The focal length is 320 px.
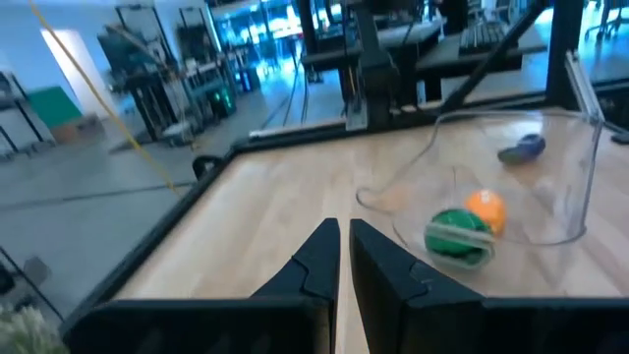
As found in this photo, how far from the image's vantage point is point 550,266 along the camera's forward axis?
1.014 ft

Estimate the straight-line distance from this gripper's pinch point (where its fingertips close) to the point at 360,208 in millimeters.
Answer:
366

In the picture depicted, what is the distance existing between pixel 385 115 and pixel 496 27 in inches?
28.47

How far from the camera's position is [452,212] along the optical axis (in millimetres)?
327

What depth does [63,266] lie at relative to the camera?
2008mm

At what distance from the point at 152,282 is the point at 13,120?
19.811ft

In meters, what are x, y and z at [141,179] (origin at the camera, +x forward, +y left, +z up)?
(3.193, 1.777, 0.006)

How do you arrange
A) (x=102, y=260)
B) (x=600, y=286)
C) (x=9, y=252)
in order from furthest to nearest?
(x=9, y=252) → (x=102, y=260) → (x=600, y=286)

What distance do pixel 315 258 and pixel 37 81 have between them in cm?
651.3

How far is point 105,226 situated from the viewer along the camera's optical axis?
7.872ft

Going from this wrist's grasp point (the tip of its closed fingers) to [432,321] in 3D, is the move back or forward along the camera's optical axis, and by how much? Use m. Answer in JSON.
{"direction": "back", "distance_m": 0.061}

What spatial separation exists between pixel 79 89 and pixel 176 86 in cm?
256.3

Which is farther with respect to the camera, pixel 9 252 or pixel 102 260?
pixel 9 252

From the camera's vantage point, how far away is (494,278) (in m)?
0.31

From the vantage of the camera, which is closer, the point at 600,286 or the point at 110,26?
the point at 600,286

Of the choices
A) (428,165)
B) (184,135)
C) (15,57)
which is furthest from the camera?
(15,57)

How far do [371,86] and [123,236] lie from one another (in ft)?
7.26

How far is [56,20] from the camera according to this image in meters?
3.89

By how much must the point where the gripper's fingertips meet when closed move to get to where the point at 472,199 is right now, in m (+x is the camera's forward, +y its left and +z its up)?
(0.276, -0.178, -0.004)

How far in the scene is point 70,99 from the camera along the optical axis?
5084 mm

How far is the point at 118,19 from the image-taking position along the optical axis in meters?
3.86

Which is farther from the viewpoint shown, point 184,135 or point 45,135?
point 45,135

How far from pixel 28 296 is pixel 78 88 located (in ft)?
15.20

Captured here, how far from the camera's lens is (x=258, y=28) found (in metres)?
4.49

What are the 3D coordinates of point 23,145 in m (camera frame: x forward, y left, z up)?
(4.758, 4.444, 0.528)

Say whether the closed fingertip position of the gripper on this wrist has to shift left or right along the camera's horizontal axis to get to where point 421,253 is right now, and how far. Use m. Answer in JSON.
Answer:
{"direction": "right", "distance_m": 0.109}

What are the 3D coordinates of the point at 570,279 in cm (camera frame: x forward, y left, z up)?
(29.2, -23.5, -9.2)
